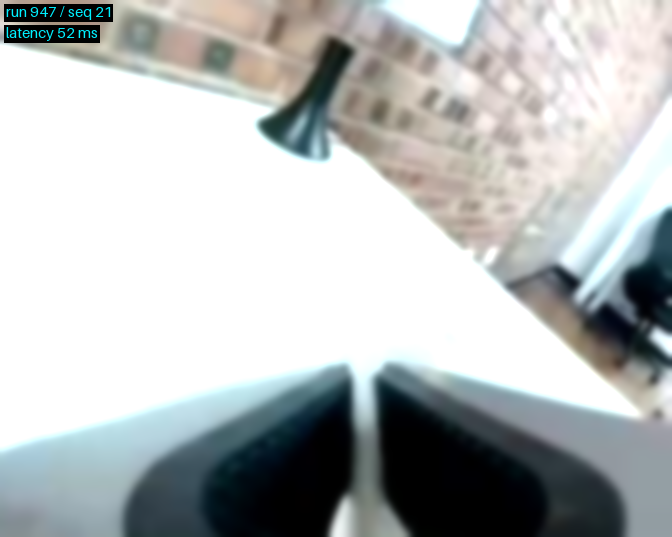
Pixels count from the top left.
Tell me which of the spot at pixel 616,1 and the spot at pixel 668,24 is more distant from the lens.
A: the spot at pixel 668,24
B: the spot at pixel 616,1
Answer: A: the spot at pixel 668,24
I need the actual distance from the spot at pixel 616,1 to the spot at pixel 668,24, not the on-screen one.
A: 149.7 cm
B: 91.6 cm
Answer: B: 91.6 cm
